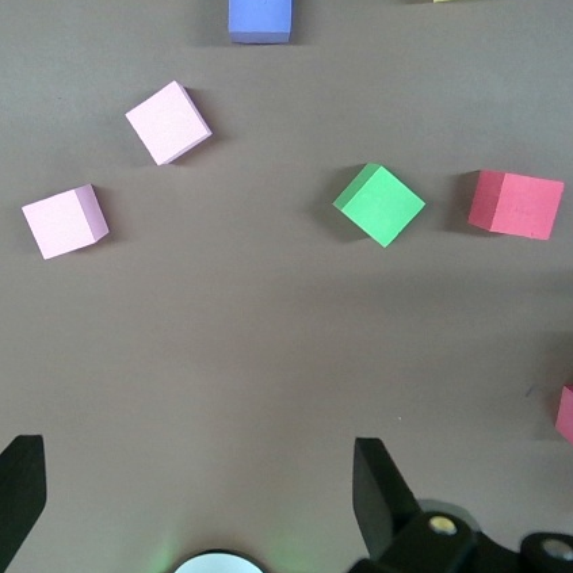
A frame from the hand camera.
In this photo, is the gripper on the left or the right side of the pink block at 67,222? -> Right
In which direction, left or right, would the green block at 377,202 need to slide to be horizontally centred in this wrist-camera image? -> Left
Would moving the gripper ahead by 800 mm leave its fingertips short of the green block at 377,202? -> No
